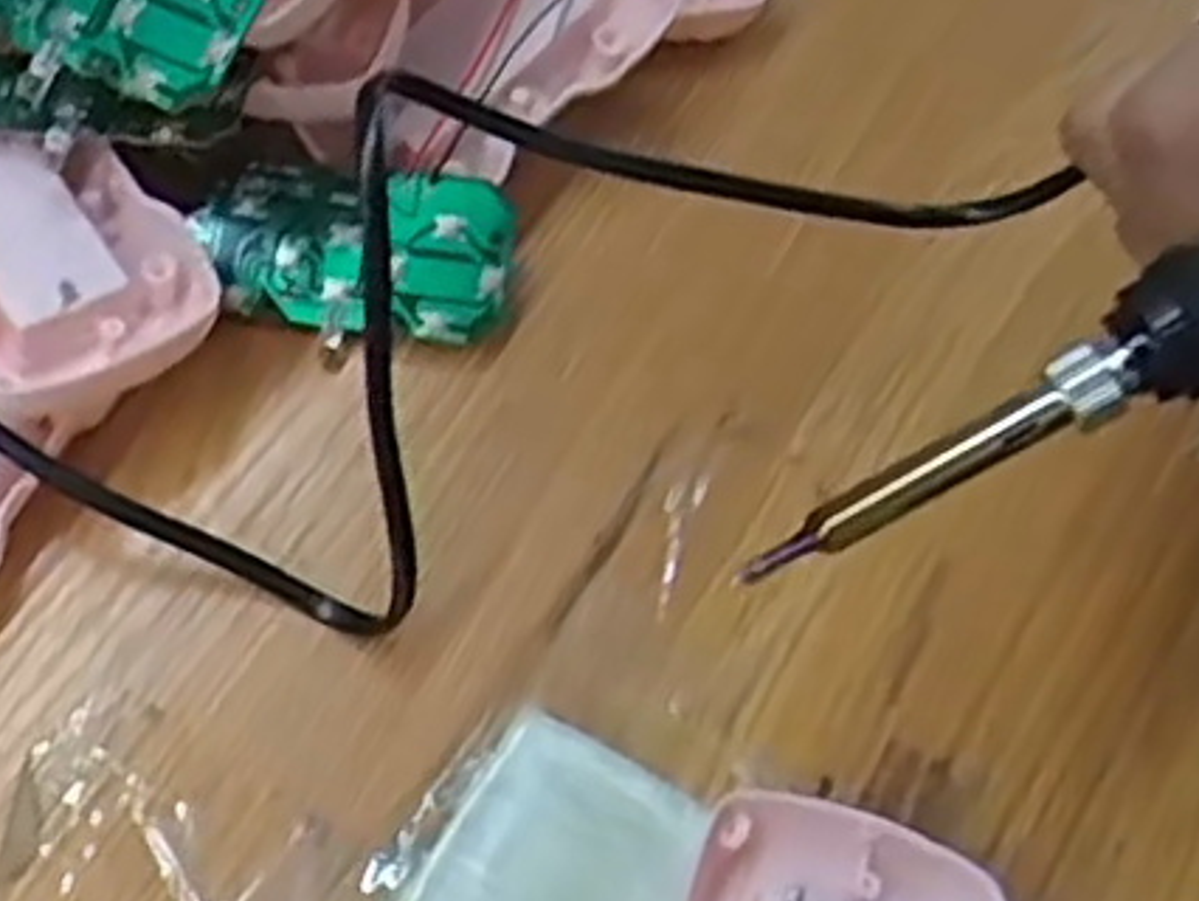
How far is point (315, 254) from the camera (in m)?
0.360
